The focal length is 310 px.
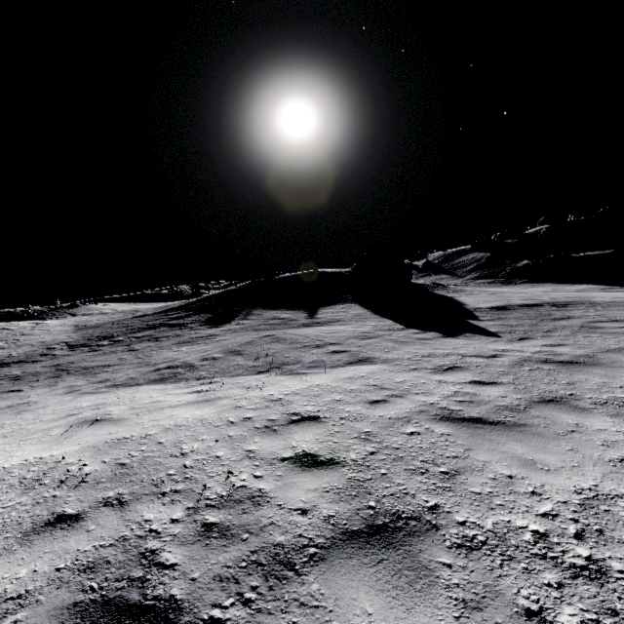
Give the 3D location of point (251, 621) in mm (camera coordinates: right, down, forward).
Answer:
(-369, 1877, 1892)

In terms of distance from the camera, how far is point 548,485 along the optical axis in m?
3.03

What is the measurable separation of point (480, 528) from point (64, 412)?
7.49 m

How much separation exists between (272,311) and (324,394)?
14960mm

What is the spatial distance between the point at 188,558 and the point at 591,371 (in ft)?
24.9

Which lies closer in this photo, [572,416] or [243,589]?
[243,589]

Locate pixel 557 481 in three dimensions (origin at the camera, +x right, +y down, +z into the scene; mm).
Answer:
(2419, 1669, 3078)

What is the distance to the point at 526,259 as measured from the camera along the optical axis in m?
57.3

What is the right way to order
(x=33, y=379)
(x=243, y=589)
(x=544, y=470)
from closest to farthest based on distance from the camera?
(x=243, y=589) → (x=544, y=470) → (x=33, y=379)

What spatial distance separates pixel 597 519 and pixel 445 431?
5.46 feet

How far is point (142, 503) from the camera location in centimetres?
291

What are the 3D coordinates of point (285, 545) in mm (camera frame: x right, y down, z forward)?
(-208, 1814, 2424)

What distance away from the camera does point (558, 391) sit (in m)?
5.42

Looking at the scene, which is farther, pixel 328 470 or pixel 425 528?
pixel 328 470

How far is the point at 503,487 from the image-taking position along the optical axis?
9.90 ft

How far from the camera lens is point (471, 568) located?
2188mm

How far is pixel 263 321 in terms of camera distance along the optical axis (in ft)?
58.2

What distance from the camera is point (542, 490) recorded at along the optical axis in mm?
2949

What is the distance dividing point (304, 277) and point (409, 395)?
2473cm

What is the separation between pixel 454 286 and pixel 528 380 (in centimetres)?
3131

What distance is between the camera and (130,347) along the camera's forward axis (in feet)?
52.2

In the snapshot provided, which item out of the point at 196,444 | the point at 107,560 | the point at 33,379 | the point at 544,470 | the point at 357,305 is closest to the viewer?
the point at 107,560

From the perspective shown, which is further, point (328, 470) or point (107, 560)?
point (328, 470)
